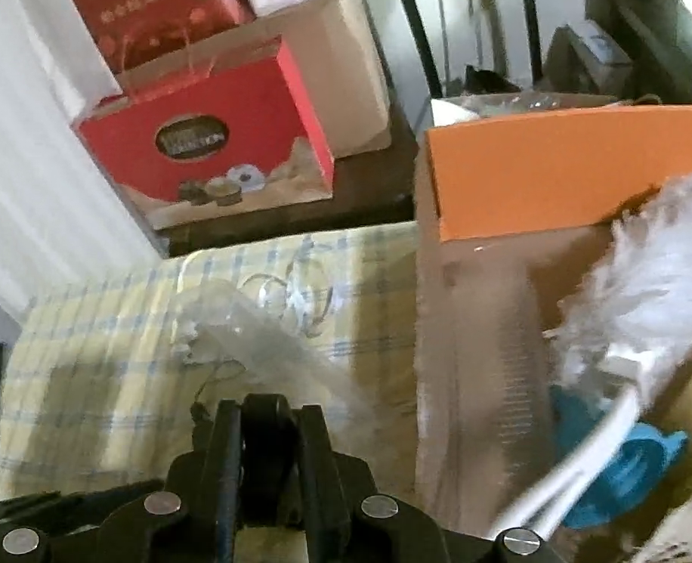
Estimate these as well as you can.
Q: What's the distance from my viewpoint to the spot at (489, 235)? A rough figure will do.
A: 32 cm, roughly.
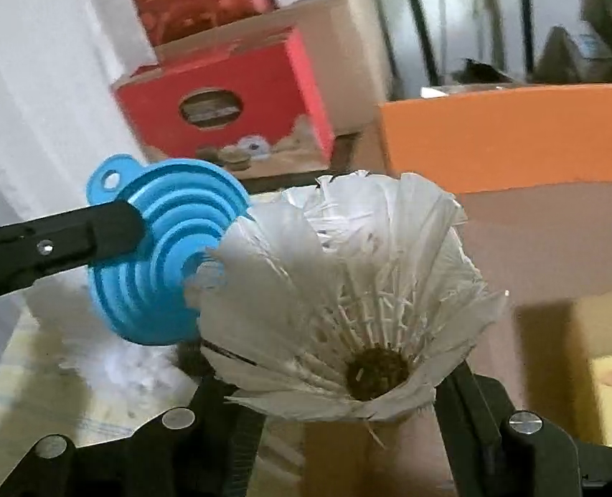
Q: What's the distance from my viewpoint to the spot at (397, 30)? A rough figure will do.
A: 90 cm, roughly.
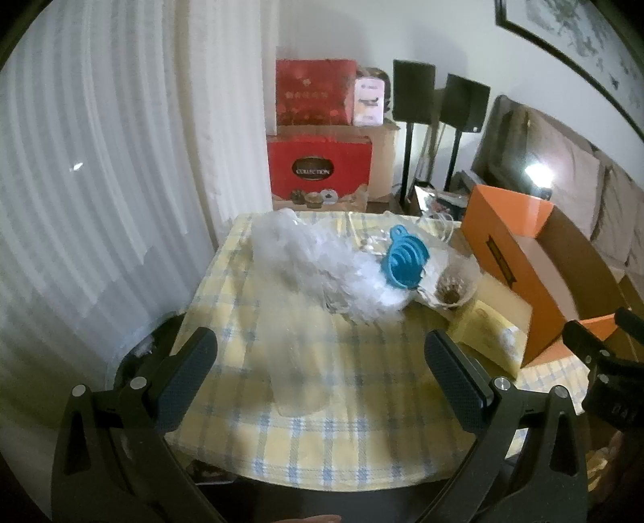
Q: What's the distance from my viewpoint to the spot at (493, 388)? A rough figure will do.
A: 6 cm, roughly.
